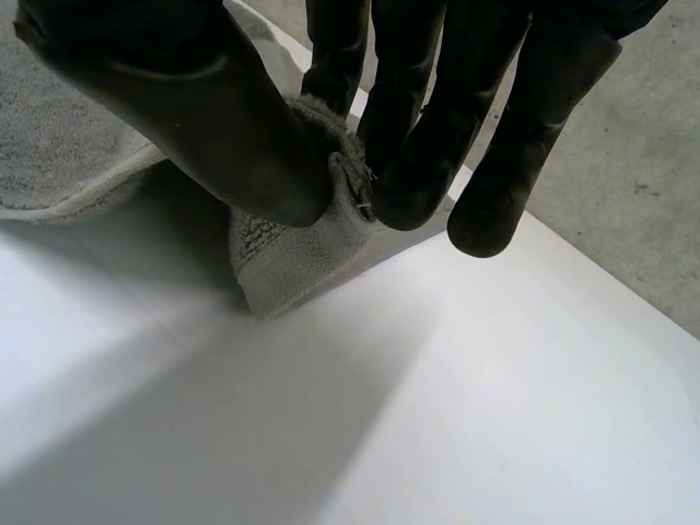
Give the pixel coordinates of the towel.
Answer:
(290,257)

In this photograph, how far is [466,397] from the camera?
22.4 cm

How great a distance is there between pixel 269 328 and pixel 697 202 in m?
0.56

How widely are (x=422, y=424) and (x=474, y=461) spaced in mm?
29

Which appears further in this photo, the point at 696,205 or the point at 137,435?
the point at 696,205

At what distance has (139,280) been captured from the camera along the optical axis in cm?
17.1

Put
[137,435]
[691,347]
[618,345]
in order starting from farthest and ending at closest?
[691,347]
[618,345]
[137,435]

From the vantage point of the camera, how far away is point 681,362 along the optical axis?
1.455 feet

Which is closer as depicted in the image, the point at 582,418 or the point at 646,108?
the point at 582,418

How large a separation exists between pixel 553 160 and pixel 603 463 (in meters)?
0.43

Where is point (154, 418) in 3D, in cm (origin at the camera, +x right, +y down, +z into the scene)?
(-6.1, 5.1, 13.7)

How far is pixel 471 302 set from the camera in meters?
0.30

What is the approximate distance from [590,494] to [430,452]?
0.10 meters

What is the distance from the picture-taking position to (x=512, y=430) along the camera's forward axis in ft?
0.73

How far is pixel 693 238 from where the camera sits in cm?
52.0

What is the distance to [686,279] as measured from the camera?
21.09 inches

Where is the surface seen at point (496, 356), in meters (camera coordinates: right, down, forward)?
(0.094, 0.061, 0.269)

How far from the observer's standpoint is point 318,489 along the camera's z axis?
0.483 feet
